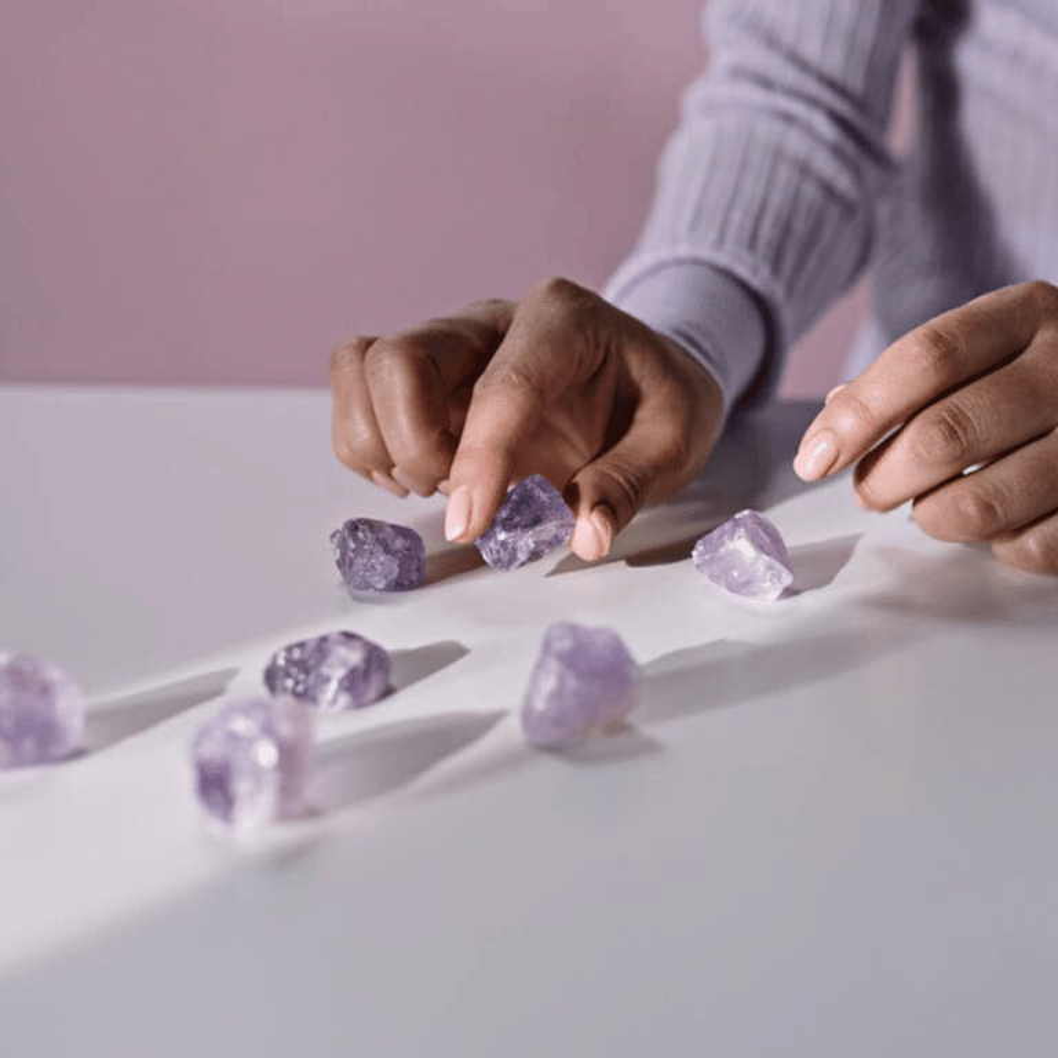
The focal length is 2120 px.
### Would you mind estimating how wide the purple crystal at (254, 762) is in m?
0.023m

